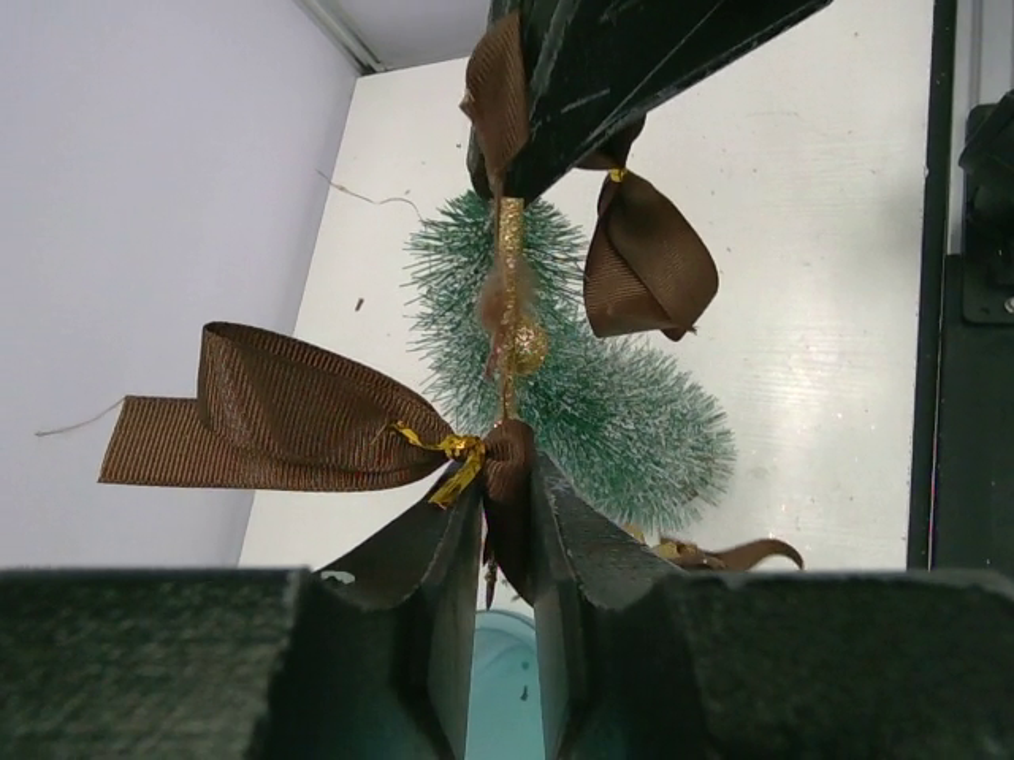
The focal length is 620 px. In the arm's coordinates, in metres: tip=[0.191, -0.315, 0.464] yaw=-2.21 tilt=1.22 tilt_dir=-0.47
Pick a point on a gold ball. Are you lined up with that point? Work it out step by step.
Gold ball: pixel (529, 339)
Where the gripper would land if it went straight down: (503, 461)
Gap right in the image: about 0.016 m
Gap up in the image: about 0.020 m
Image right, in the arm's axes = (cos(yaw), sin(yaw)) = (cos(-2.21), sin(-2.21)) = (-0.597, -0.803)
Image up, in the arm's axes = (-sin(yaw), cos(yaw)) = (0.803, -0.597)
Move = gap right * image right + gap up * image up = 0.016 * (-0.597, -0.803) + 0.020 * (0.803, -0.597) = (0.007, -0.025) m
New position = tip + move = (0.191, -0.315) + (0.007, -0.025) = (0.198, -0.340) m
Length of the move = sqrt(0.007^2 + (-0.025)^2) = 0.026 m
Lined up (within 0.02 m)? 0.026 >= 0.02, so no
